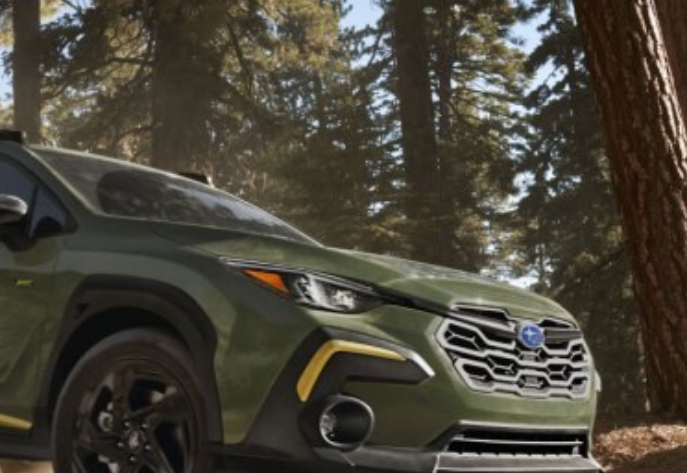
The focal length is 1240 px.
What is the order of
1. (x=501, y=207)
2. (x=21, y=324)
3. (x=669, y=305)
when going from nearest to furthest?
(x=21, y=324) < (x=669, y=305) < (x=501, y=207)

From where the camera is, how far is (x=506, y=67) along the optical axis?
1364 inches

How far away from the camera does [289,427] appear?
4830 mm

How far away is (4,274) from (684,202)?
561 cm

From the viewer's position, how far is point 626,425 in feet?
31.2

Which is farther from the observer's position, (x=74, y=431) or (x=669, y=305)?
(x=669, y=305)

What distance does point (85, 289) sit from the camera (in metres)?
5.50

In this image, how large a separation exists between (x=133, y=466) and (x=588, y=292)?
22.0m

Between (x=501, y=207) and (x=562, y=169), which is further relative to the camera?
(x=501, y=207)

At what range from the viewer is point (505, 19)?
2599 cm

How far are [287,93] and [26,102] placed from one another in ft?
20.6

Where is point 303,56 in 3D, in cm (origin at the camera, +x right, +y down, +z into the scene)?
(-86, -389, 2650)

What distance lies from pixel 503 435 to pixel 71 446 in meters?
1.86

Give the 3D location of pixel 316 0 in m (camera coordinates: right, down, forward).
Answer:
(-0.65, -5.67, 29.53)

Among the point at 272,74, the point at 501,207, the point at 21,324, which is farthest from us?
the point at 501,207

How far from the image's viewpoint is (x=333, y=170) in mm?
20942

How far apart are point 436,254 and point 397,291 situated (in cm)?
1602

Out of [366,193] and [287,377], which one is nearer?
[287,377]

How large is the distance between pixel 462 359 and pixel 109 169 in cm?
233

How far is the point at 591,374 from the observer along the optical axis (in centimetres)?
595

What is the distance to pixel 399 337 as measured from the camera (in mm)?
4987

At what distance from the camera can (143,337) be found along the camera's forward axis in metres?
5.23

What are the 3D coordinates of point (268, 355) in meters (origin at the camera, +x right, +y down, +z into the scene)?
(-0.30, 0.46, 4.89)
